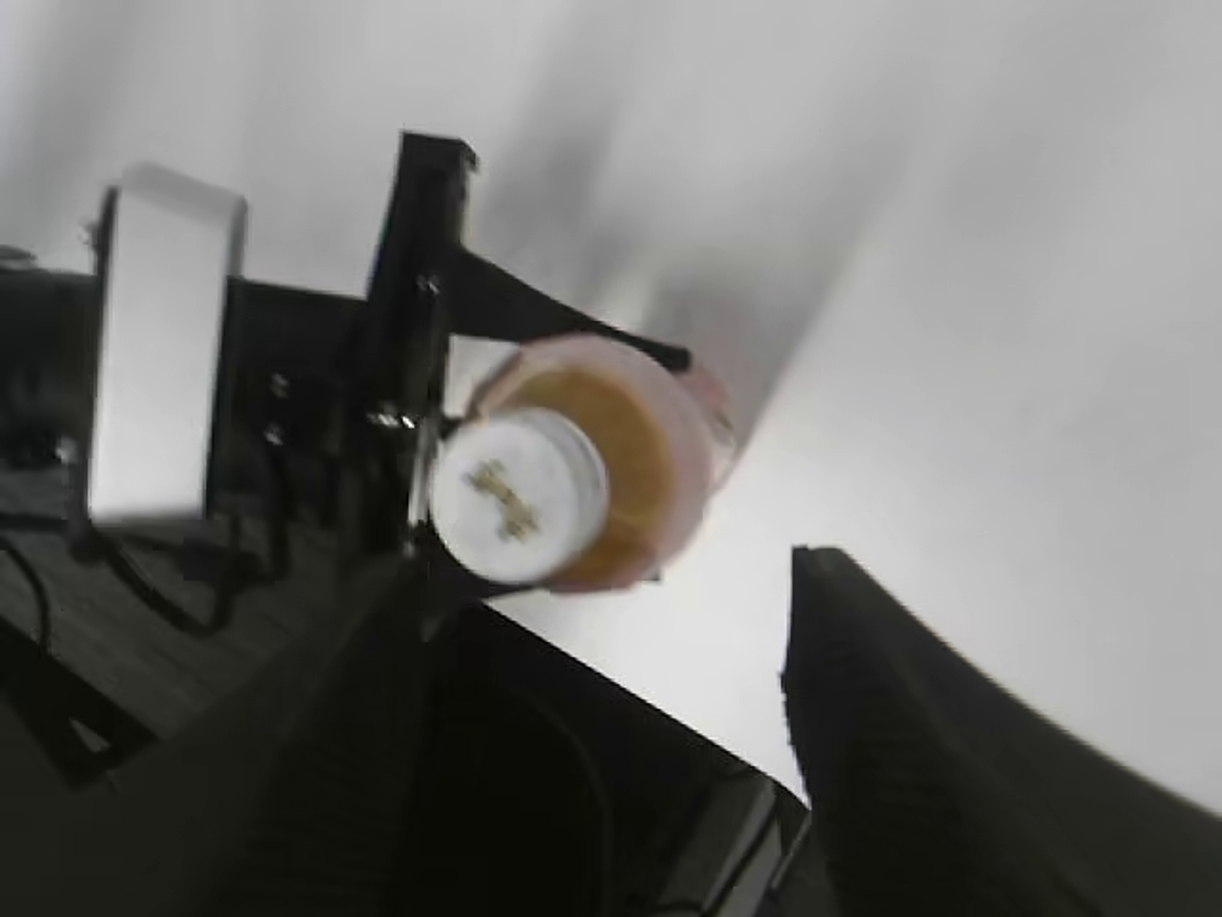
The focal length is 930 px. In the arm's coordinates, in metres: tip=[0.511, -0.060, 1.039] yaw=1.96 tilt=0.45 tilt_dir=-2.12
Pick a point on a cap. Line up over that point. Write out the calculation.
Cap: at (518, 490)
Where the gripper would land: (718, 501)
Error right in the image ≈ -0.026 m
Error up in the image ≈ 0.011 m
Image right, in the arm's axes = (cos(yaw), sin(yaw)) = (cos(1.96), sin(1.96)) = (-0.379, 0.925)
Image up, in the arm's axes = (-sin(yaw), cos(yaw)) = (-0.925, -0.379)
Move = error right · image right + error up · image up = -0.026 · (-0.379, 0.925) + 0.011 · (-0.925, -0.379) = (0.000, -0.028) m
Target = tip + move = (0.511, -0.060) + (0.000, -0.028) = (0.511, -0.088) m
Distance to move = √(0.000² + (-0.028)²) = 0.028 m
Lined up to begin with (within 0.02 m)? 0.028 ≥ 0.02, so no
